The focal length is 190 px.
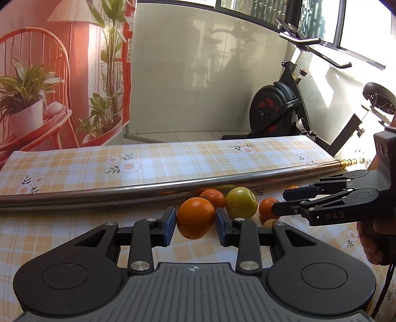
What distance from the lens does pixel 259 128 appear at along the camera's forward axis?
131.2 centimetres

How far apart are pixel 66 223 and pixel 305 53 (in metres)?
1.653

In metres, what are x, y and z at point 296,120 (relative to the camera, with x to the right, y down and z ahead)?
(0.660, -0.308, 1.043)

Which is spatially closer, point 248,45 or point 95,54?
point 95,54

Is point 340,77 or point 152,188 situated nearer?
point 152,188

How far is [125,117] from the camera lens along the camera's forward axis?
1.068m

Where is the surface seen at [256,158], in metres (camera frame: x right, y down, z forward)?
(0.138, -0.021, 0.401)

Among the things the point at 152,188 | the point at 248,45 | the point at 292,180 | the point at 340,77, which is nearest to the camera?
the point at 152,188

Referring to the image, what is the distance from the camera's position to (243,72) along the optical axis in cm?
131.7

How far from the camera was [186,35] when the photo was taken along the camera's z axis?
1.012 meters

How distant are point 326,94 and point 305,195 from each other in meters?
1.211

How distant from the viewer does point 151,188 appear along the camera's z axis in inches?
9.70

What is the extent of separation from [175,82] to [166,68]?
12.8 centimetres

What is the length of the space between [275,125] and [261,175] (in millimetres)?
1015

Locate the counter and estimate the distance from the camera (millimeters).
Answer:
[172, 158], 358 millimeters

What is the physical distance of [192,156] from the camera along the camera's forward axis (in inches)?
14.72

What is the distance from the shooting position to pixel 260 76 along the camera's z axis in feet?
4.496

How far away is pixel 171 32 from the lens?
3.195 feet
